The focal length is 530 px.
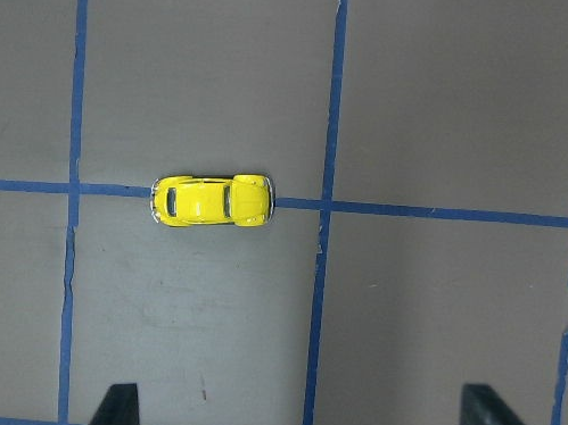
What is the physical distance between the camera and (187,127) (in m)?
0.493

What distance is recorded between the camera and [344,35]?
49.0cm

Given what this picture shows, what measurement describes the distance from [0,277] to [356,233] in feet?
1.136

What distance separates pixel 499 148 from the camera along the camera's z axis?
505 millimetres

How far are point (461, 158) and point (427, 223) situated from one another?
68 mm

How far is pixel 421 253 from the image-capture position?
0.512 meters

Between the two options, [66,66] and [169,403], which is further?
[169,403]

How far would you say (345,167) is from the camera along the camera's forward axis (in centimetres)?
50.2

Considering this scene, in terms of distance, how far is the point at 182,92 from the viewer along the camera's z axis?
48.9 centimetres

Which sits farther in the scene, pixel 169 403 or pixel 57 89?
pixel 169 403

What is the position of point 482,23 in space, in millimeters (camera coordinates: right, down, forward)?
(181, -174, 494)

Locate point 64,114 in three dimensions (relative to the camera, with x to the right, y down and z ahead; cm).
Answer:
(-20.7, -9.3, 48.6)

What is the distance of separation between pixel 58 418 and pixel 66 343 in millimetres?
77

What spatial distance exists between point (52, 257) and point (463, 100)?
1.366ft

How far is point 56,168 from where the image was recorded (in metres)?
0.490

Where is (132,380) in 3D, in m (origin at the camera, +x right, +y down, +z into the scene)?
(-0.149, 0.165, 0.512)

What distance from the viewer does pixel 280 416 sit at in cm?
52.1

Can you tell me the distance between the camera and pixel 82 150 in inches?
19.29

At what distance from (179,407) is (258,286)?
0.472 ft

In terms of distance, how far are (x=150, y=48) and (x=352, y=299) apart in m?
0.305
